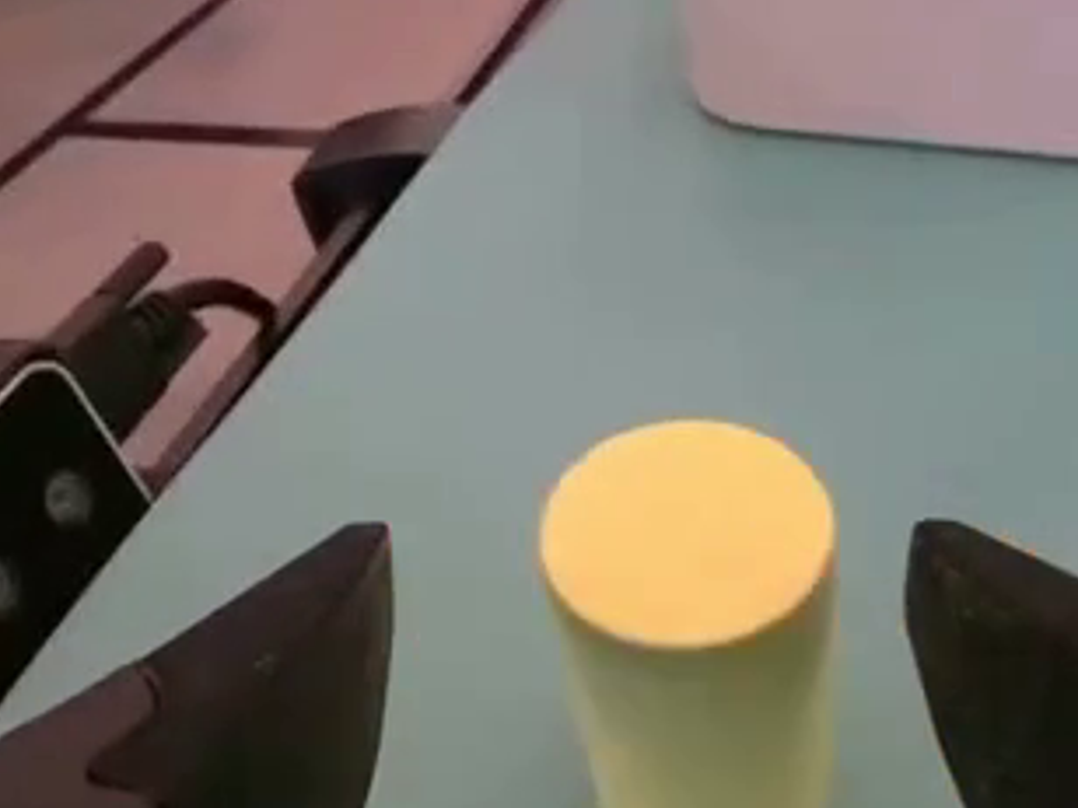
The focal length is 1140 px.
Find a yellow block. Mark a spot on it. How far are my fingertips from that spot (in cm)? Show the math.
Where the fingertips would meet: at (646, 565), depth ≈ 10.9 cm
Yellow block: at (691, 519), depth ≈ 11.9 cm
Forward = object depth − fingertip depth = 11.9 − 10.9 = 1.0 cm
Right of the fingertips ≈ 0.6 cm
Down from the fingertips ≈ -0.3 cm
Total distance = √(forward² + right² + down²) = √(1.0² + 0.6² + (-0.3)²) = 1.2 cm
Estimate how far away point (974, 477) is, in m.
0.195
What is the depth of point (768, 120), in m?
0.275
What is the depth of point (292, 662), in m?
0.075
